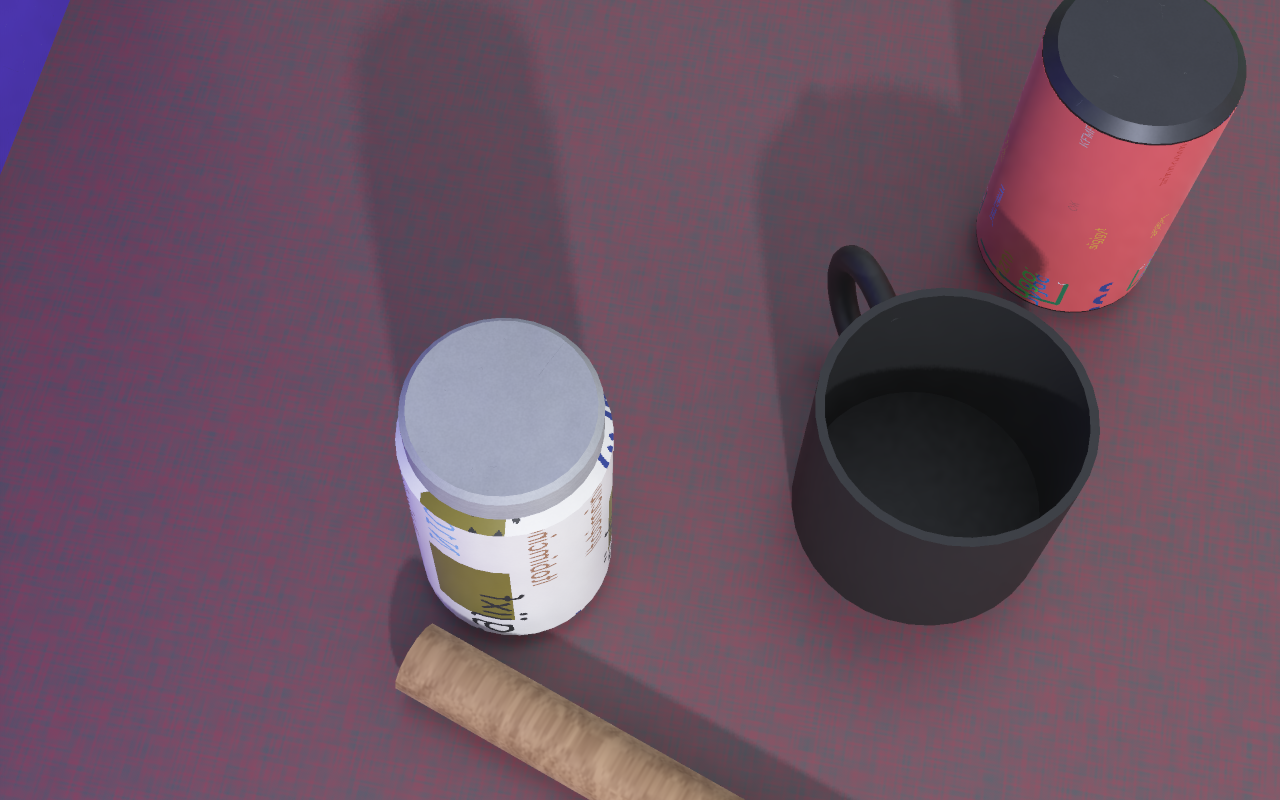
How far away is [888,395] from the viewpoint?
2.170 feet

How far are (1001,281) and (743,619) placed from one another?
0.17 meters

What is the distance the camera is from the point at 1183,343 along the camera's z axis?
26.68 inches

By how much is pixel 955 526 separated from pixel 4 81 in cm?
39.1

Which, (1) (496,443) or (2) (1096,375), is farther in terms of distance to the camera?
(2) (1096,375)

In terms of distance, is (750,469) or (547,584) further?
(750,469)

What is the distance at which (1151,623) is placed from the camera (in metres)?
0.63

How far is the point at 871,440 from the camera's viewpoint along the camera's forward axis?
2.145ft

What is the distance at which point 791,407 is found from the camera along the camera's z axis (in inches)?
26.10

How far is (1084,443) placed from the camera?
582 mm

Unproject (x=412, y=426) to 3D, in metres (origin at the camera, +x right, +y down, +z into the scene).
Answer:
(-0.066, 0.008, 0.525)

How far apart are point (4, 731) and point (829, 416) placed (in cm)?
30.1

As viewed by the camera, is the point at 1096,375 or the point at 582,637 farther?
the point at 1096,375

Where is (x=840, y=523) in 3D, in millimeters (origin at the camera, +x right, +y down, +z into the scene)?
(65, 40, 588)

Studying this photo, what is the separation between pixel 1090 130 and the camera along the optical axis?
579mm

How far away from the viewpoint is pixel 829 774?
1.988 feet

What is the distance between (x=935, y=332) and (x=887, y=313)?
1.21 inches
